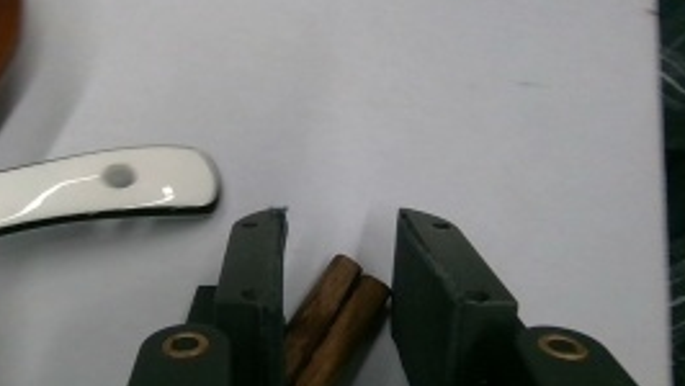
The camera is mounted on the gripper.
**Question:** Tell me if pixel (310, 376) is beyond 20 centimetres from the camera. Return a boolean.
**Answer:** False

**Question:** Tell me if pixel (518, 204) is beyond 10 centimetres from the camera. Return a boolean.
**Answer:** True

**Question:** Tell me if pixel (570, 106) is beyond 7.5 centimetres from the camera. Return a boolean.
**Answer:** True

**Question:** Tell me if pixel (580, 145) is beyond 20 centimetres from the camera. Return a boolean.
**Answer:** False

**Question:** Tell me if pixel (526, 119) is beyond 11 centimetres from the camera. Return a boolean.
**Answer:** True

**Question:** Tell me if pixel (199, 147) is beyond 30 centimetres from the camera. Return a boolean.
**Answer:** False

